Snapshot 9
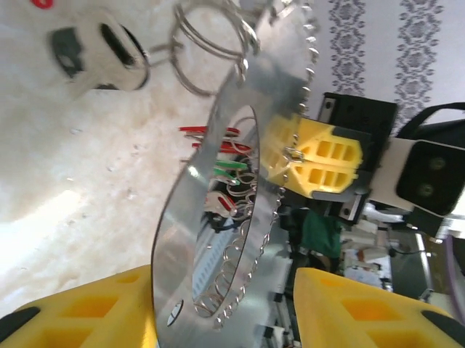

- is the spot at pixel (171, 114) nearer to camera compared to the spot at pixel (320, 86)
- Yes
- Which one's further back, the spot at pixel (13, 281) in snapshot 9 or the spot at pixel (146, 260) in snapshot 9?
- The spot at pixel (146, 260) in snapshot 9
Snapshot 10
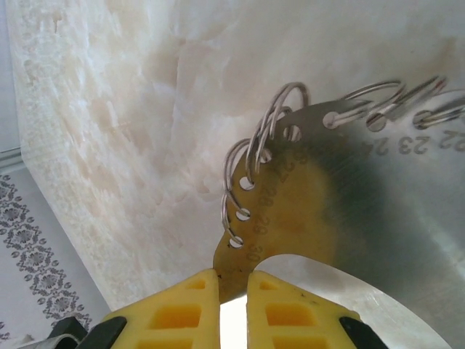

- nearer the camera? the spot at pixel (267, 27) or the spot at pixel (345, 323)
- The spot at pixel (345, 323)
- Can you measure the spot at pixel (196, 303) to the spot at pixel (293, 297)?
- Around 2.4 cm
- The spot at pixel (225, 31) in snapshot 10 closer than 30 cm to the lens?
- Yes
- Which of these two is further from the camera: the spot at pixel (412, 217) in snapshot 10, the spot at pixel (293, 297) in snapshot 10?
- The spot at pixel (412, 217) in snapshot 10
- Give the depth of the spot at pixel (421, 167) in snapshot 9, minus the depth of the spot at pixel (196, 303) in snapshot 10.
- 11.7 cm
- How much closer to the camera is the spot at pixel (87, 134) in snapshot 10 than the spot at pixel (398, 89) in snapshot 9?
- 32.1 cm
